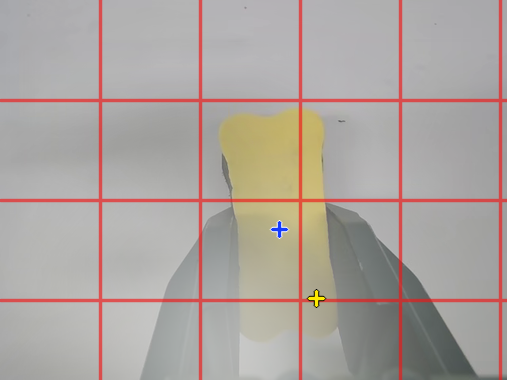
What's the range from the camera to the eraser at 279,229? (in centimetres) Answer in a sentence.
From where the picture was taken, the eraser at 279,229 is about 8.4 cm away.
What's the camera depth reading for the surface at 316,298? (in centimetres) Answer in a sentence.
The surface at 316,298 sits 8.0 cm from the camera.
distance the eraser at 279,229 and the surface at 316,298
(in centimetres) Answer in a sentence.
The distance separating the eraser at 279,229 and the surface at 316,298 is roughly 2.0 cm.
